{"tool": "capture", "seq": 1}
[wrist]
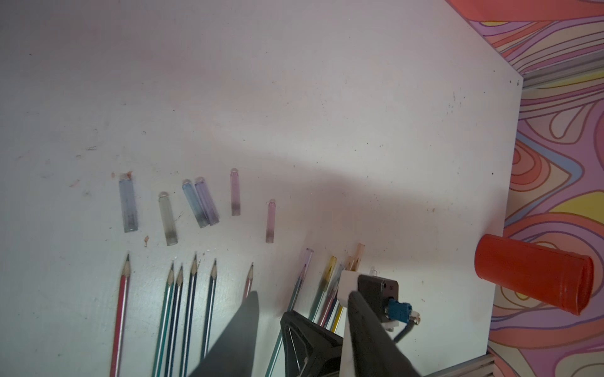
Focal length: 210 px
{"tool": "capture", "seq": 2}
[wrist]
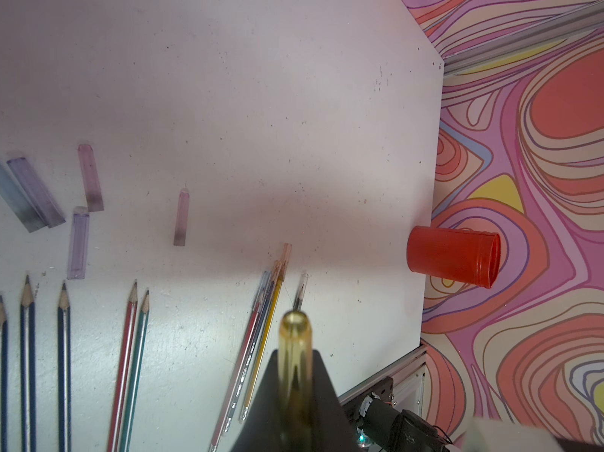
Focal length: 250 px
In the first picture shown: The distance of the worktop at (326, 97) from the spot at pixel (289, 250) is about 206 millimeters.
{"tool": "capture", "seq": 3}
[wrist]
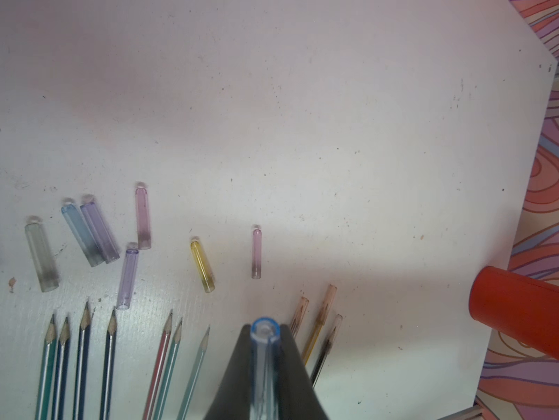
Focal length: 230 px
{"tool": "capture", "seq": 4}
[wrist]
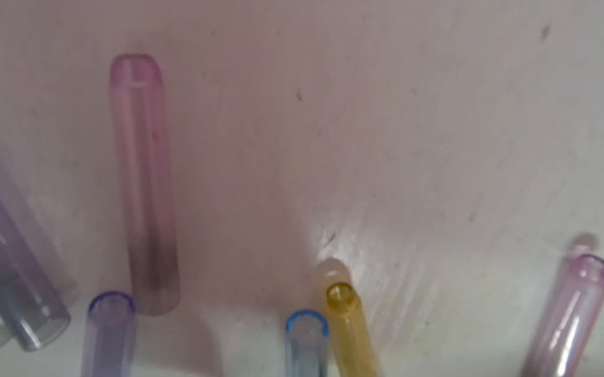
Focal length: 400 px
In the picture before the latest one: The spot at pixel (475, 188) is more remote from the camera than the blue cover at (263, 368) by 349 millimeters.
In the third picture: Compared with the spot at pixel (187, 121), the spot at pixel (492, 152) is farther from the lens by 244 millimeters.
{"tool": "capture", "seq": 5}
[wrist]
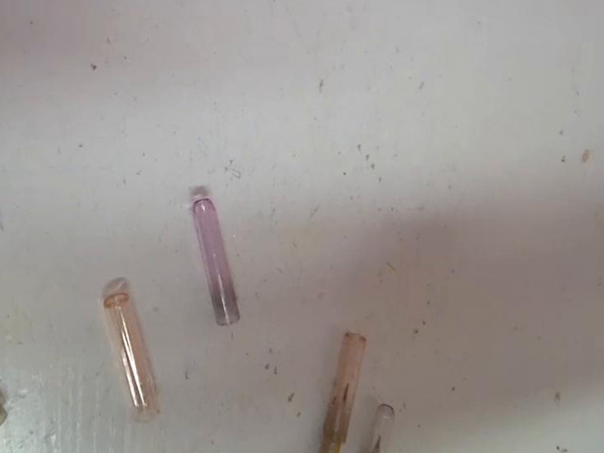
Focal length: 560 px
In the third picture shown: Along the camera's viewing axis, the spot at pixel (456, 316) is 457 millimeters out.
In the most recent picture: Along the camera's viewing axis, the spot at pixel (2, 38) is 165 millimeters out.
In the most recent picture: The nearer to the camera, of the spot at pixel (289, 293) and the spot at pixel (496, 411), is the spot at pixel (289, 293).
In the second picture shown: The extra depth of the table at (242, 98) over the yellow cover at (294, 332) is 197 millimeters.
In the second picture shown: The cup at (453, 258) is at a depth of 519 millimeters.
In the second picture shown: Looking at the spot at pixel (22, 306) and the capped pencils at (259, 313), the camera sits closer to the spot at pixel (22, 306).
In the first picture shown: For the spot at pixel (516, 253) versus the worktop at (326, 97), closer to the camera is the worktop at (326, 97).
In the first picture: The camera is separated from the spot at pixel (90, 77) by 189 millimeters.
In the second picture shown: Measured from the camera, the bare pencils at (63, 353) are 184 millimeters away.
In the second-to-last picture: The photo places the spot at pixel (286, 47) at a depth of 73 millimeters.
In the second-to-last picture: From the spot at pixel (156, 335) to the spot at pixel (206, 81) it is 58 millimeters.
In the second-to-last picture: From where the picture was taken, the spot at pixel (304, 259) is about 92 millimeters away.
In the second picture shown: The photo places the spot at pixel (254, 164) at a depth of 292 millimeters.
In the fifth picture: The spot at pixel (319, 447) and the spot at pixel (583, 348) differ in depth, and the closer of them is the spot at pixel (319, 447).
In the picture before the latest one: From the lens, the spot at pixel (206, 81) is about 73 millimeters away.
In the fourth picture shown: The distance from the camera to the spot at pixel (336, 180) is 86 millimeters.
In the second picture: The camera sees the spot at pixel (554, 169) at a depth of 555 millimeters.
